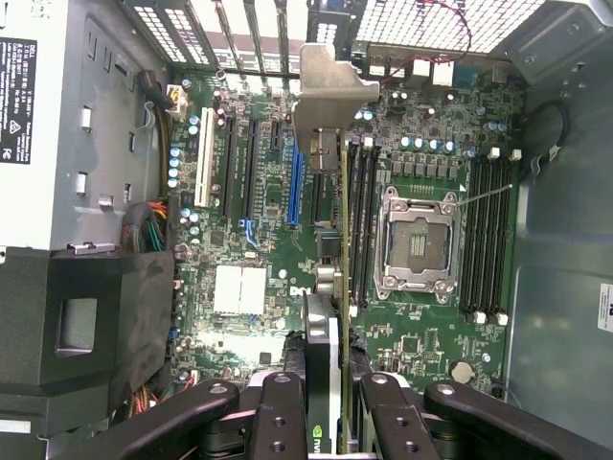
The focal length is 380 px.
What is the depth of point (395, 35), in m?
0.295
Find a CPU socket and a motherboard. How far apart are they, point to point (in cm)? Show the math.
CPU socket: at (418, 230), depth ≈ 34.4 cm
Motherboard: at (431, 148), depth ≈ 34.2 cm
Offset across the image ≈ 7.6 cm
Depth offset = 34.4 - 34.2 = 0.2 cm
Straight-line distance = √(offset across the image² + depth offset²) = √(7.6² + 0.2²) = 7.6 cm
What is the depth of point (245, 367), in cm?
34.4
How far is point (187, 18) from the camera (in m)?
0.256
